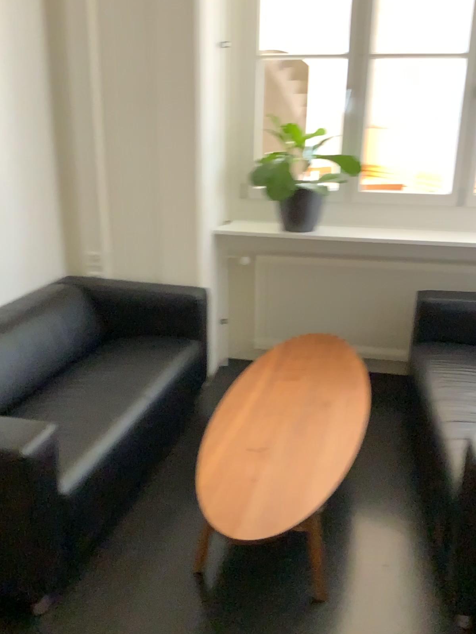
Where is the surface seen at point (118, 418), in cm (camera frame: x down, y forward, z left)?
(38, 237, 45)

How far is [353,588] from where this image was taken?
85.6 inches

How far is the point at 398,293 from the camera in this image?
3.66 m

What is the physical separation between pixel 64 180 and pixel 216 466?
2037 millimetres

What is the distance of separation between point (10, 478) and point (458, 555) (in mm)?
1444

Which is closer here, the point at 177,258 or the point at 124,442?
the point at 124,442

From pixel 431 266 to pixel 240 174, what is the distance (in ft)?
4.04

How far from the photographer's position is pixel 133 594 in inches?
83.8

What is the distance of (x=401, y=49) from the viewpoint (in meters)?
3.42

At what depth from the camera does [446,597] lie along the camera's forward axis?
2.14m

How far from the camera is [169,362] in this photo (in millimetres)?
2958

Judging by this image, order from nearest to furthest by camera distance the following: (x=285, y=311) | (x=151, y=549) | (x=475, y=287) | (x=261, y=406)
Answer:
1. (x=151, y=549)
2. (x=261, y=406)
3. (x=475, y=287)
4. (x=285, y=311)

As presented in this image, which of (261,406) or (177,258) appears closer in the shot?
(261,406)

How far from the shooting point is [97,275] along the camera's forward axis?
144 inches

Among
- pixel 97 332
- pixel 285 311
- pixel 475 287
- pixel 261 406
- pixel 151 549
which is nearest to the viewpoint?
pixel 151 549

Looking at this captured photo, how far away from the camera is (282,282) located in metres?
3.81

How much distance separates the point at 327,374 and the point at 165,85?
1681 mm

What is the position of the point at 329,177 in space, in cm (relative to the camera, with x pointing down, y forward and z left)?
(-77, 352, -51)

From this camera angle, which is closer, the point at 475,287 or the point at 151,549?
the point at 151,549

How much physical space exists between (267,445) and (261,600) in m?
0.51

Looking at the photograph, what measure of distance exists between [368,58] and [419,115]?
41 cm

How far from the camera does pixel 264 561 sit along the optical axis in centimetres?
230

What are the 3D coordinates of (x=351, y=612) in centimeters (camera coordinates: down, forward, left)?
(96, 207, -37)
